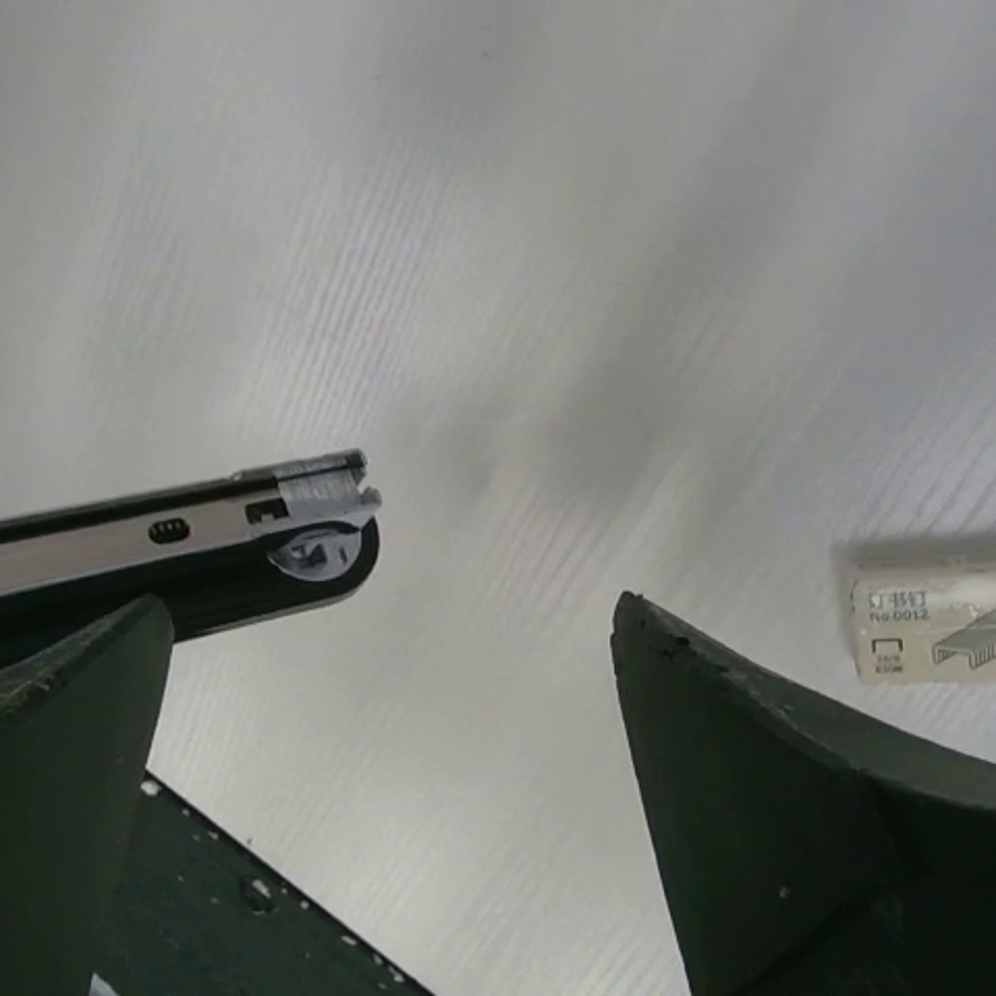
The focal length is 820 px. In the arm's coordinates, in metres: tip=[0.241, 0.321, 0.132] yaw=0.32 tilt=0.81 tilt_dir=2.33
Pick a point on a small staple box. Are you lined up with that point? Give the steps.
Small staple box: pixel (961, 617)
Spot straight below the gripper: (551, 513)
Offset right in the picture ≈ 0.110 m
Offset up in the picture ≈ -0.015 m
Picture right, in the arm's axes = (cos(yaw), sin(yaw)) = (cos(0.32), sin(0.32)) = (0.949, 0.315)
Picture up, in the arm's axes = (-sin(yaw), cos(yaw)) = (-0.315, 0.949)
Move = offset right × picture right + offset up × picture up = 0.110 × (0.949, 0.315) + (-0.015) × (-0.315, 0.949) = (0.109, 0.020) m
Goal = tip + move = (0.241, 0.321) + (0.109, 0.020) = (0.350, 0.341) m
Distance to move = √(0.109² + 0.020²) = 0.111 m
Lined up (within 0.02 m)? 0.111 ≥ 0.02, so no
